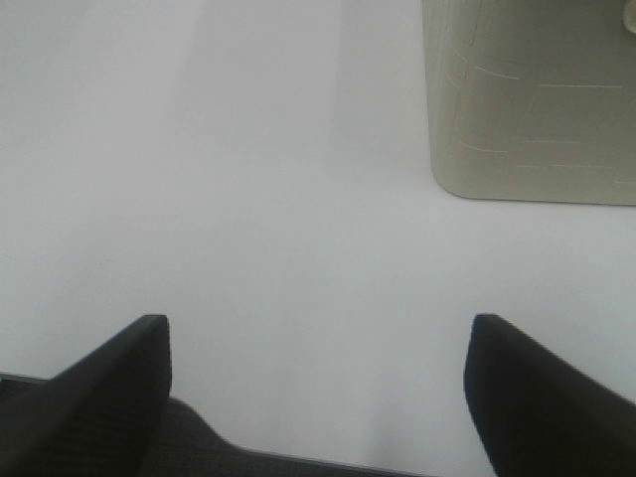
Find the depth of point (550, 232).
378 mm

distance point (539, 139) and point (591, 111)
35 mm

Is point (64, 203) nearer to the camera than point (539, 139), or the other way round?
point (539, 139)

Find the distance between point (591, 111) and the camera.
303 mm

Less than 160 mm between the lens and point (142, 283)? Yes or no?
no

